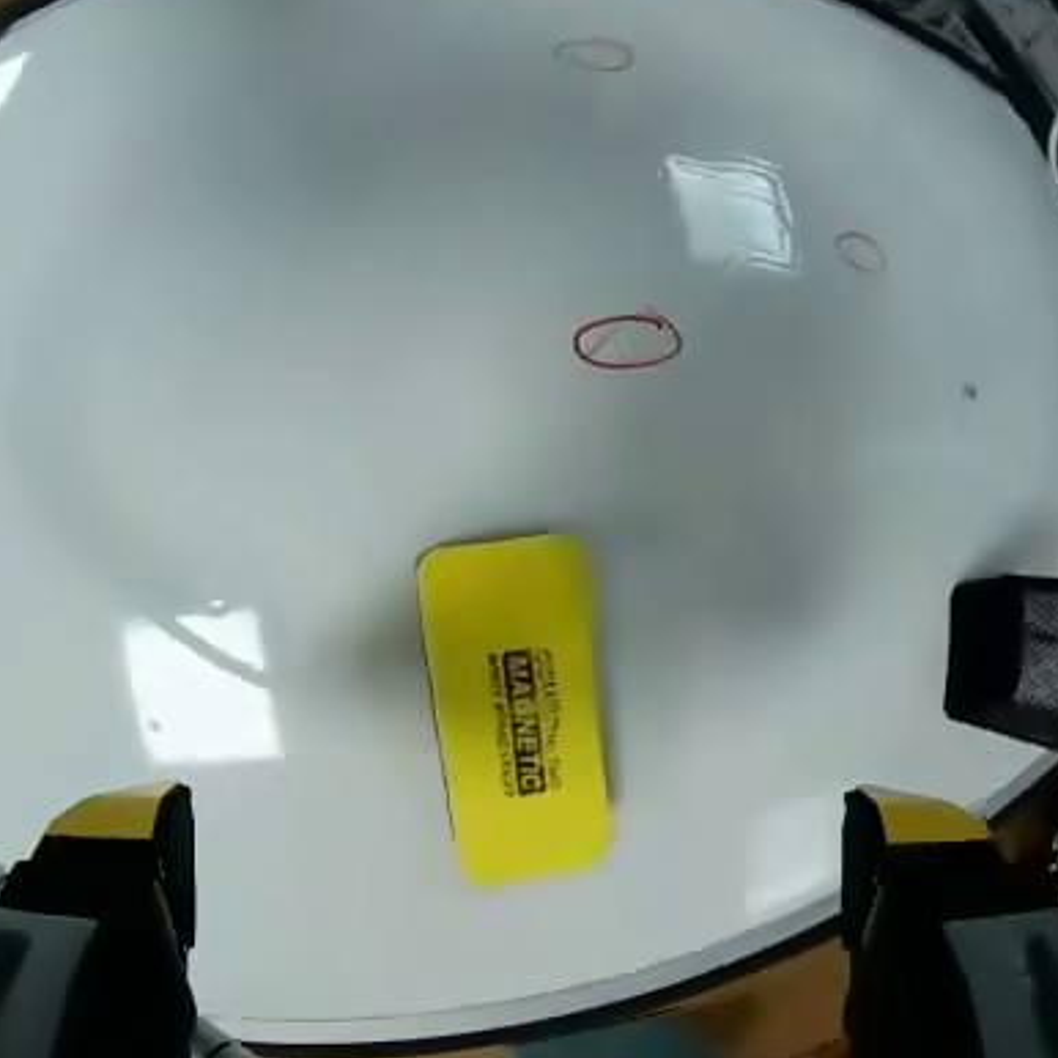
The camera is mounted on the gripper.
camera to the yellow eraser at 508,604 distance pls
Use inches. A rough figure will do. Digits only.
6

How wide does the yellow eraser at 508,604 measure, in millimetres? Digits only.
48

